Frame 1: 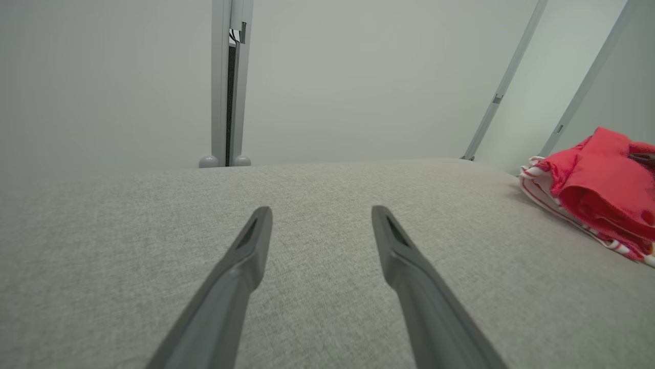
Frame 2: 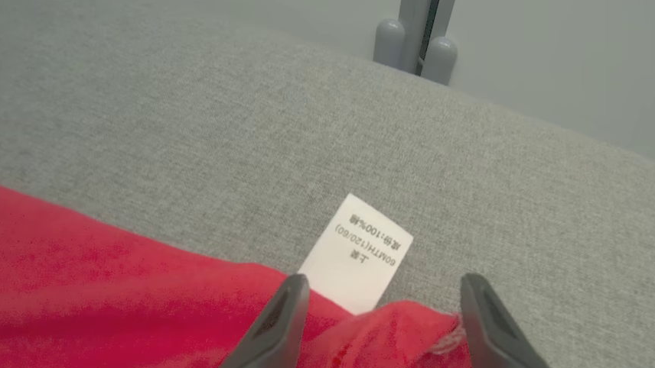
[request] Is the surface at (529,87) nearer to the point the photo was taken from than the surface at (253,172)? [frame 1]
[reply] Nope.
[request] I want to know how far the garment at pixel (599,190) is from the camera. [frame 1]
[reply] 25 centimetres.
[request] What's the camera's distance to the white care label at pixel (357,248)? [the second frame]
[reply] 11 centimetres.
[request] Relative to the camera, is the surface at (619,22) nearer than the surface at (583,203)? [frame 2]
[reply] Nope.
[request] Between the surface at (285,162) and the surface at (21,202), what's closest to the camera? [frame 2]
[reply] The surface at (21,202).
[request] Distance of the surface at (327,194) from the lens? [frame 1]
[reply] 22 centimetres.
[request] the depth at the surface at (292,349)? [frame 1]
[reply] 10 centimetres.
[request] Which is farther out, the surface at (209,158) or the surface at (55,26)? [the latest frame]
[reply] The surface at (55,26).
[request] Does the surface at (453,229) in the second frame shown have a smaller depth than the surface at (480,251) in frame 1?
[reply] Yep.
